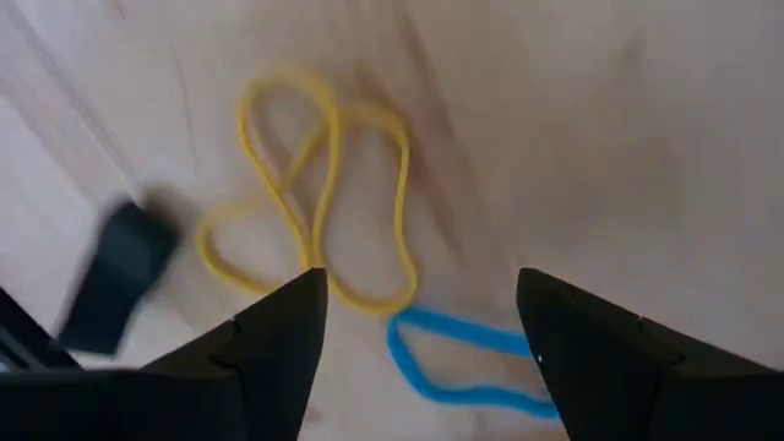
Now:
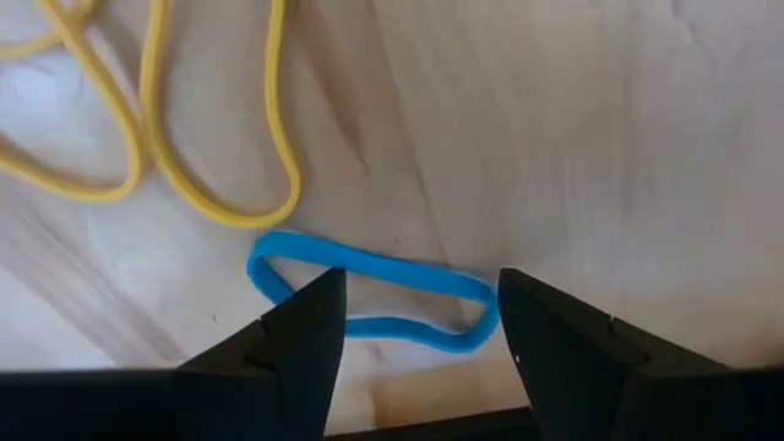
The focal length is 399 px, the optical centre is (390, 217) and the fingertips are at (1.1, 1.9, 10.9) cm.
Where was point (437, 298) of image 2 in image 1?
[526, 363]
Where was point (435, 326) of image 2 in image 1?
[527, 395]
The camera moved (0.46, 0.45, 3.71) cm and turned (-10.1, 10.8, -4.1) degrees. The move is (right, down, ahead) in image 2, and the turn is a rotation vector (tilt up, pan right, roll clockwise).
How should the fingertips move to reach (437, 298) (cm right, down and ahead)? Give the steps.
Same point in image 1: (526, 363)
Lens distortion: small
Corrected for the turn = (526, 363) rotated by (10.1, -10.8, 4.1) degrees = (435, 289)
Shift in y = 289 - 298 = -9 px, too small to triangulate
Depth by eye ≈ 11.7 cm
Right of the camera = (x - centre x) × depth / focal length = (437 - 390) × 11.7 / 399 = 1.4 cm
Down from the camera = (y - centre y) × depth / focal length = (298 - 217) × 11.7 / 399 = 2.4 cm
Offset = (right, down, depth) - fingertips = (1.4, 2.4, 11.7) - (1.1, 1.9, 10.9) = (0.3, 0.5, 0.8) cm
Between the fingers? maybe
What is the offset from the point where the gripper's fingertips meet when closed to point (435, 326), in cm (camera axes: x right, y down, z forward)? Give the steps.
Same point in image 1: (527, 395)
Lens distortion: small, but the shift is too small to rely on once the turn is undone
Depth by eye ≈ 12.4 cm
Right of the camera = (x - centre x) × depth / focal length = (435 - 390) × 12.4 / 399 = 1.4 cm
Down from the camera = (y - centre y) × depth / focal length = (326 - 217) × 12.4 / 399 = 3.4 cm
Offset = (right, down, depth) - fingertips = (1.4, 3.4, 12.4) - (1.1, 1.9, 10.9) = (0.3, 1.5, 1.5) cm
Between the fingers? no
